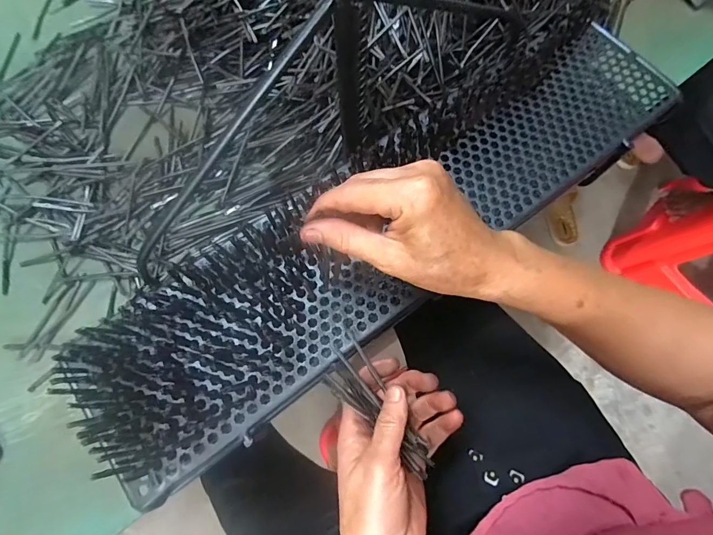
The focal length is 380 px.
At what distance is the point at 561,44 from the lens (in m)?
0.40

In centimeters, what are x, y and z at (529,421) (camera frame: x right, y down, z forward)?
(18.2, 16.2, 40.2)

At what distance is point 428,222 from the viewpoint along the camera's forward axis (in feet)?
0.69

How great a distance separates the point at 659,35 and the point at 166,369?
28.27 inches

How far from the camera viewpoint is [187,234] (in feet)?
1.37

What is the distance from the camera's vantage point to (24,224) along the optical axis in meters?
0.42

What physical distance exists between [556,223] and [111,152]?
3.494ft

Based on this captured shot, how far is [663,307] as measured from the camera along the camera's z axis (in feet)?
0.84

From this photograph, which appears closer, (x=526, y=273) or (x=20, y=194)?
(x=526, y=273)

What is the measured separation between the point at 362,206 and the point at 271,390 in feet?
0.56

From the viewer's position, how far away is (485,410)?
0.41 m

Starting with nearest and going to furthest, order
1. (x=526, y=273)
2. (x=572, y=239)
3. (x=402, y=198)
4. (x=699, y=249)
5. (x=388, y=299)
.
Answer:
1. (x=402, y=198)
2. (x=526, y=273)
3. (x=388, y=299)
4. (x=699, y=249)
5. (x=572, y=239)

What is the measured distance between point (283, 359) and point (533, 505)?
10.14 inches

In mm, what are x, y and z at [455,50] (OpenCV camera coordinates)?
(117, -256, 450)

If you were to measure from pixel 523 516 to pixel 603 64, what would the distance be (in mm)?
444

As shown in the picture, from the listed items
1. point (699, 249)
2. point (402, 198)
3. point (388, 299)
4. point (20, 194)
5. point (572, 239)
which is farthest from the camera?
point (572, 239)

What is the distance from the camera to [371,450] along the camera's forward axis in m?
0.26

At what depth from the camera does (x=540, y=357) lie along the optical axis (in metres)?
0.44

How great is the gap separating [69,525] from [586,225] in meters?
1.23

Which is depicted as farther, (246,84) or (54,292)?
(246,84)

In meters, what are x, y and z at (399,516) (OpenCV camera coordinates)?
(0.028, 0.160, 0.245)

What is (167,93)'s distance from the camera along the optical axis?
0.47m

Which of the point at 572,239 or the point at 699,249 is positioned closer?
the point at 699,249
